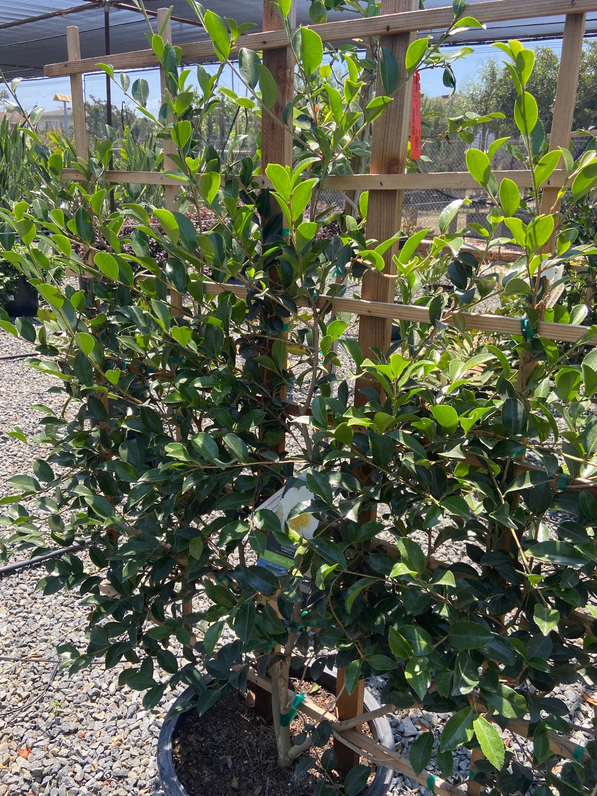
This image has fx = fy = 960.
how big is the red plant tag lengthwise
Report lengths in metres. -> 0.16
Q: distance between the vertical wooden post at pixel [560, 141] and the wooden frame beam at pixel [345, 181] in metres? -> 0.36
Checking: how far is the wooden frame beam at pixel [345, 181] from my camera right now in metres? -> 1.62
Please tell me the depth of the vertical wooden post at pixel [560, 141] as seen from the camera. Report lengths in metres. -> 1.43
